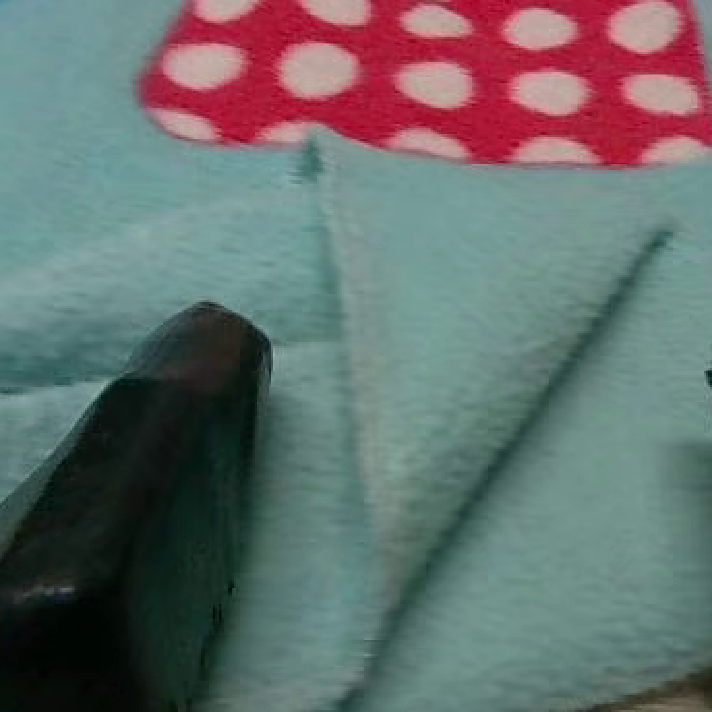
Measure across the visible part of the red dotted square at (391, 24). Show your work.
Physical span ~ 13.7 cm
Endpoints: (175, 23), (695, 26)
Span in pixels = sqrt((695 - 175)**2 + (26 - 23)**2) = 520 px
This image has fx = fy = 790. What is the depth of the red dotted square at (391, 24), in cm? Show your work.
Distance from the camera = focal length * physical span / span in pixels = 790 * 13.7 / 520 = 20.8 cm
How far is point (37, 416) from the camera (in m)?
0.100
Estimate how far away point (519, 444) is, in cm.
11.5
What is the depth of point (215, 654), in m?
0.090
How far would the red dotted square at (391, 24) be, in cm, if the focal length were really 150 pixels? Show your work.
Distance from the camera = focal length * physical span / span in pixels = 150 * 13.7 / 520 = 4.0 cm
